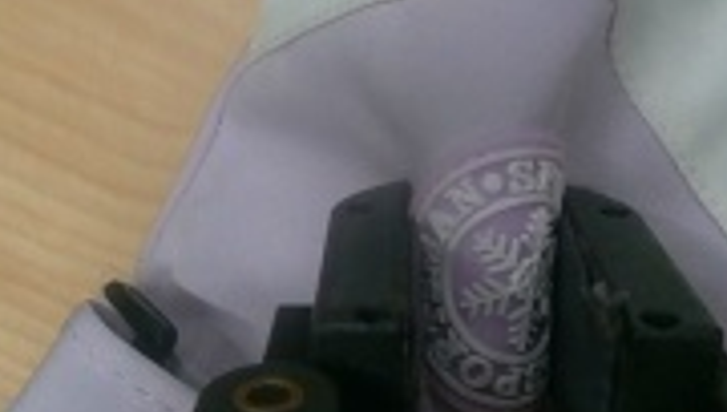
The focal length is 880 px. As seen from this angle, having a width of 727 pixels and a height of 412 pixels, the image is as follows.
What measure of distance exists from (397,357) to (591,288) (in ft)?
0.069

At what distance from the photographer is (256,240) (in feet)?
0.398

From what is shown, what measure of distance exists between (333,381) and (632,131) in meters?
0.061

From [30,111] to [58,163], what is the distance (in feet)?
0.056

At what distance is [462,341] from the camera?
95 mm

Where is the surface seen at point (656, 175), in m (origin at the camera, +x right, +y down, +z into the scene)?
(0.039, -0.004, 0.115)

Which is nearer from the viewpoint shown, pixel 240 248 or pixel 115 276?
pixel 240 248

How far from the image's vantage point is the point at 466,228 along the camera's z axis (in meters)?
0.097

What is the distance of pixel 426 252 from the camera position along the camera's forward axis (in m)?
0.098

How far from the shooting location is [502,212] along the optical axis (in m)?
0.097

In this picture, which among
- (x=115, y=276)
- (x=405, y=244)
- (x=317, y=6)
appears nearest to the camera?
(x=405, y=244)

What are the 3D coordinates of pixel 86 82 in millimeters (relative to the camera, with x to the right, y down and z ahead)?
(-70, -31, 225)

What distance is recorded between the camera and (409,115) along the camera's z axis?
4.32 inches

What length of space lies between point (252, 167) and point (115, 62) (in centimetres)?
11.9

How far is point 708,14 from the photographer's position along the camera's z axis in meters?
0.115

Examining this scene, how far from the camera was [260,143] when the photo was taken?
121mm

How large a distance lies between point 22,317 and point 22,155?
0.041m

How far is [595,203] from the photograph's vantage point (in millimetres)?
98

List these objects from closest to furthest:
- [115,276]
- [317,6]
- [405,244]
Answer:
[405,244] → [317,6] → [115,276]

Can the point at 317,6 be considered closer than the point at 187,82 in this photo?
Yes

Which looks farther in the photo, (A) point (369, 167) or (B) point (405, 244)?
(A) point (369, 167)

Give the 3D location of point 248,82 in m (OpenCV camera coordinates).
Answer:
(-0.015, -0.016, 0.118)

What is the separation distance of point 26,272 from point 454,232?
0.147 metres
